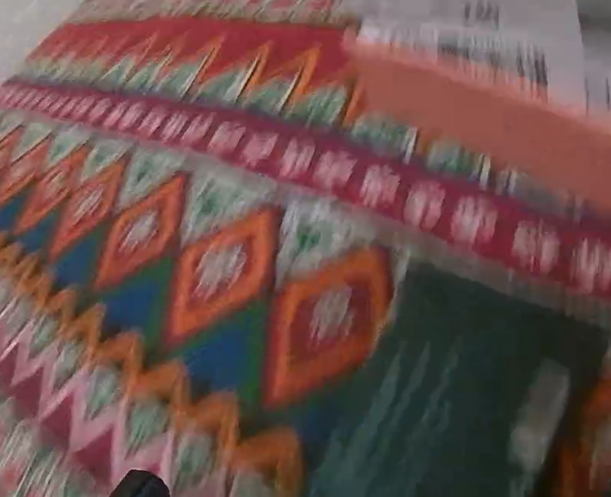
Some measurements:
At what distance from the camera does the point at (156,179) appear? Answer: about 0.196 metres
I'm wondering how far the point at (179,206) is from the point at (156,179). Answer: about 0.021 metres
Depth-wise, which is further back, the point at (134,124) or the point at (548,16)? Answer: the point at (134,124)
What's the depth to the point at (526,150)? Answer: about 0.131 metres
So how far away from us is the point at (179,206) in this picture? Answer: about 0.183 metres
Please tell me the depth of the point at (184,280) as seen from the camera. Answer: about 0.164 metres
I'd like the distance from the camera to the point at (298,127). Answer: about 0.182 metres
